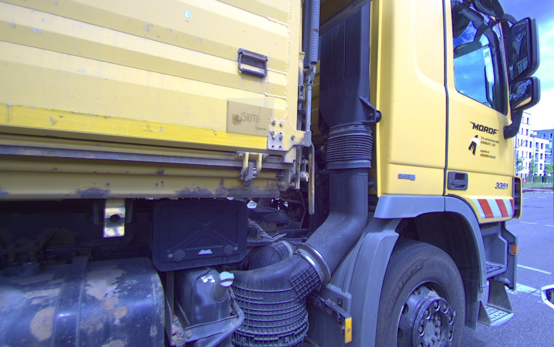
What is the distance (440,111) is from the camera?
1783 mm

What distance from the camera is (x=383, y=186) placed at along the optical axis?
1606 millimetres

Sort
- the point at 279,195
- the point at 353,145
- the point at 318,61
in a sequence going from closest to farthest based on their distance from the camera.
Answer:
the point at 318,61
the point at 353,145
the point at 279,195

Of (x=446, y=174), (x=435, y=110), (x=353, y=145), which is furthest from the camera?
(x=446, y=174)

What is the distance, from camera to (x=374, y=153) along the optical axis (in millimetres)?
1674

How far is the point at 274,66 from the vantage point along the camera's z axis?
127 centimetres

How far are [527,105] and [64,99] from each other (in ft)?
9.53

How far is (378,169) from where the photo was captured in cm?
169

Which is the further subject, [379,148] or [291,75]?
[379,148]

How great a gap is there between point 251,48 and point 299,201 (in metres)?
1.48

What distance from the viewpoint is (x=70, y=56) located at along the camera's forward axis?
110cm

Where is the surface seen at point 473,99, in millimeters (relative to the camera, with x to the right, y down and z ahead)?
(1455, -548, 2133)

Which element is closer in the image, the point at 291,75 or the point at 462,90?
the point at 291,75

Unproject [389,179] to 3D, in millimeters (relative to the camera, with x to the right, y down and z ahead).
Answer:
(634, 22, 1639)

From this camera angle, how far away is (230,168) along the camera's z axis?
114cm

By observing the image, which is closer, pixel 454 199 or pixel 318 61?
pixel 318 61

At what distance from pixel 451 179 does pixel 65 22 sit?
2.22 meters

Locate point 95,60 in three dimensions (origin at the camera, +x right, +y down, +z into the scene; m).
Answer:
(-0.74, -0.44, 1.15)

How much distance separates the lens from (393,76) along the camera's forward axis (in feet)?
5.15

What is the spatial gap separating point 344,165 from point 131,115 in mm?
1165

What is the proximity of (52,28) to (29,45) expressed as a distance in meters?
0.10

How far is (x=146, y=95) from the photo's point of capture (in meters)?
1.27

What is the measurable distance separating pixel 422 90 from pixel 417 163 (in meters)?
0.44
